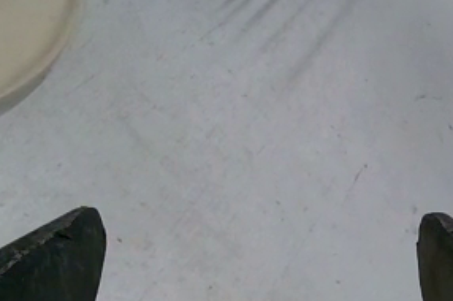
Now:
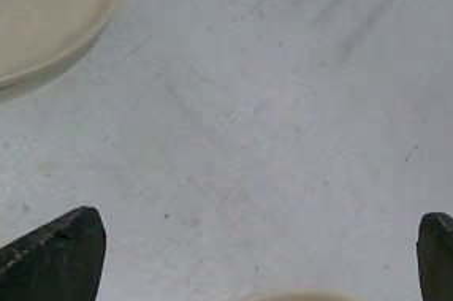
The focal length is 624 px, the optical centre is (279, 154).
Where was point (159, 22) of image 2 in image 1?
[110, 54]
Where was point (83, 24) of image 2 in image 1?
[34, 58]
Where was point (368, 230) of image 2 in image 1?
[319, 247]
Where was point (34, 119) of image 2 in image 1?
out of view
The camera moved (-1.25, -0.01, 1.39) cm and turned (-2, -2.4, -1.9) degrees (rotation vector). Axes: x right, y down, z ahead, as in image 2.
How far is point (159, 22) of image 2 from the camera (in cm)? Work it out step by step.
Same point in image 1: (110, 54)
Lens distortion: small
Without the rotation = (110, 54) rotated by (2, 2.4, 1.9) degrees = (141, 28)
Disparity in x = 141 - 159 = -18 px
Pixels from centre = 141 - 279 = -138 px
Depth = (focal length * move right - pixels from centre * move ahead) / disparity = (624 * (-1.25) - (-138) * 1.39) / (-18) = (-780 - (-191.82)) / (-18) = -588.18 / (-18) = 32.7 cm
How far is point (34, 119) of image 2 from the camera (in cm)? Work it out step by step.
Same point in image 1: out of view, so can't triangulate
Depth: about 26.7 cm
